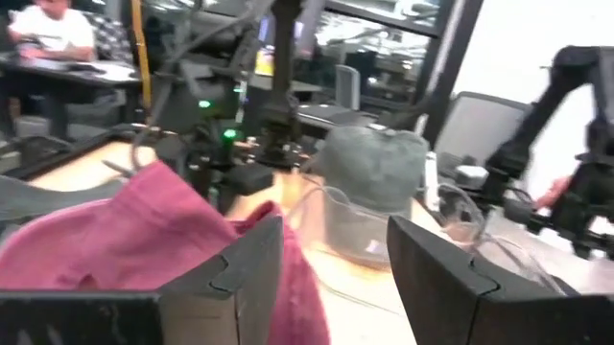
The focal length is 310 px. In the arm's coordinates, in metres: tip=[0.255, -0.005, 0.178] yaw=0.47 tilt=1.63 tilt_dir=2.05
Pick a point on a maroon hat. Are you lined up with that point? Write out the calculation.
Maroon hat: pixel (125, 230)
Where the gripper would land if lowered vertically: below the image
Gap right in the image ≈ -0.129 m
Gap up in the image ≈ 0.099 m
Image right, in the arm's axes = (cos(yaw), sin(yaw)) = (cos(0.47), sin(0.47)) = (0.892, 0.453)
Image up, in the arm's axes = (-sin(yaw), cos(yaw)) = (-0.453, 0.892)
Move = gap right × image right + gap up × image up = -0.129 × (0.892, 0.453) + 0.099 × (-0.453, 0.892) = (-0.160, 0.030) m
Target = tip + move = (0.255, -0.005) + (-0.160, 0.030) = (0.095, 0.025) m
Distance to move = √((-0.160)² + 0.030²) = 0.163 m
Lined up (within 0.02 m)? 0.163 ≥ 0.02, so no
